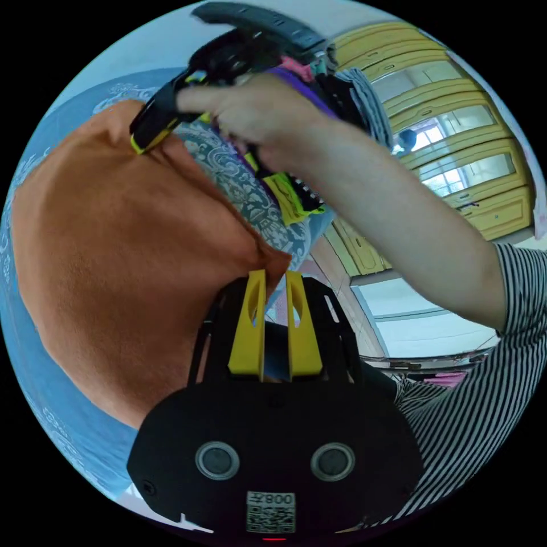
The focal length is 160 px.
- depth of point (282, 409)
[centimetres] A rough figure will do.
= 4
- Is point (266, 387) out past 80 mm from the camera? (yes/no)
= No
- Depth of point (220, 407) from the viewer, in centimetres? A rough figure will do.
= 4
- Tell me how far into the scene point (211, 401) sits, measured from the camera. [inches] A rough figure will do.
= 2
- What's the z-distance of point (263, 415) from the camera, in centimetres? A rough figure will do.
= 4
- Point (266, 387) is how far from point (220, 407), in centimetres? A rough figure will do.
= 2
